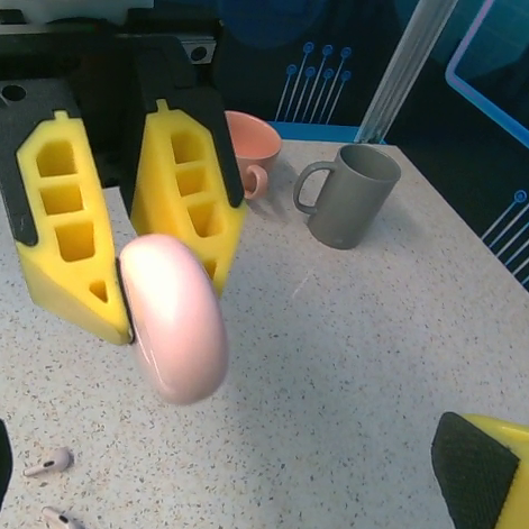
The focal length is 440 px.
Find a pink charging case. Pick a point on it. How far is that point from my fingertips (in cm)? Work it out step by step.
Where the fingertips would meet: pixel (221, 437), depth ≈ 9.3 cm
Pink charging case: pixel (174, 320), depth ≈ 10.6 cm
Forward = object depth − fingertip depth = 10.6 − 9.3 = 1.3 cm
Right of the fingertips ≈ -1.1 cm
Down from the fingertips ≈ -2.3 cm
Total distance = √(forward² + right² + down²) = √(1.3² + (-1.1)² + (-2.3)²) = 2.9 cm
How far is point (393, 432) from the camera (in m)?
0.42
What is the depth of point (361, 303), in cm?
52.8
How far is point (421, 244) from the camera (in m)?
0.64
